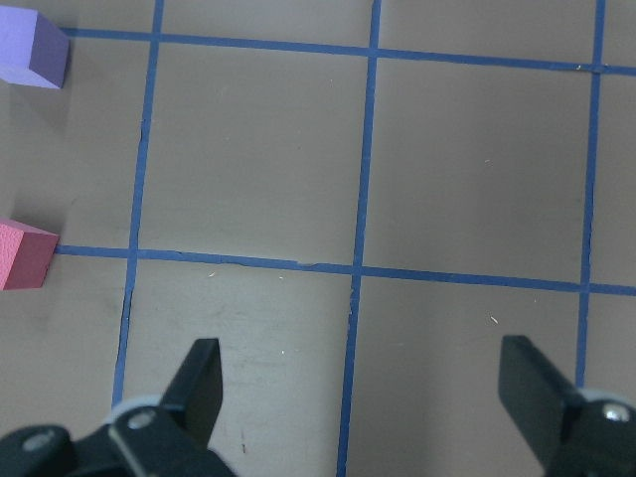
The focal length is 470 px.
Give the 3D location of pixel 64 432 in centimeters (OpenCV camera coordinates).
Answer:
(-5.5, 4.1, 9.7)

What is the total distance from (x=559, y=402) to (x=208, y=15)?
52.1 centimetres

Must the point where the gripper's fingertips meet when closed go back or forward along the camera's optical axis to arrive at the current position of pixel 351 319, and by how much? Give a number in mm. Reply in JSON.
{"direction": "forward", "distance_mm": 328}

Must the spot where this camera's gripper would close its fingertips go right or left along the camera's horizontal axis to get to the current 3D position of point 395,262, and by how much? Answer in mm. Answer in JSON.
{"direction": "right", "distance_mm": 61}

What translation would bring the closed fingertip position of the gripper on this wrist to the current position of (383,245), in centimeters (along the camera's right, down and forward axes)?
(4.9, -2.9, 33.2)

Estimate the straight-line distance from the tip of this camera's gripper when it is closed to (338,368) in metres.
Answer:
0.34

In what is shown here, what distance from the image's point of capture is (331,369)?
1.589ft

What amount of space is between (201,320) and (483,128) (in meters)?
0.36

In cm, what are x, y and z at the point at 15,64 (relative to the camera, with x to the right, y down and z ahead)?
(-30.1, -16.7, 44.7)

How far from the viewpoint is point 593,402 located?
0.11 meters

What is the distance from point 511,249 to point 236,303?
11.62 inches

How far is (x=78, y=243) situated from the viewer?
49.5 cm

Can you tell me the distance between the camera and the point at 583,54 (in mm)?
500

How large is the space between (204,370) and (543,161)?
0.47m

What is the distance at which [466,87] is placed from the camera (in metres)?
0.50

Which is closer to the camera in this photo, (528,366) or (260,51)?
(528,366)

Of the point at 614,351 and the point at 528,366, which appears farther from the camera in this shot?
the point at 614,351

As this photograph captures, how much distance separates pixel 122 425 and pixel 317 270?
39.6 centimetres

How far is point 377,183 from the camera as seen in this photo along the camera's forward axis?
1.623 feet

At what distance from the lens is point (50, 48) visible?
47.6 centimetres

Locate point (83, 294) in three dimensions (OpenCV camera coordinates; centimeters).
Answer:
(-25.7, 6.1, 49.2)

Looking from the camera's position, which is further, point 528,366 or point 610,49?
point 610,49

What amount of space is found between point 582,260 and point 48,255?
562 mm

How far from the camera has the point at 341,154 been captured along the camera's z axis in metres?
0.50

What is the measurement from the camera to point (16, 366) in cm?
48.8
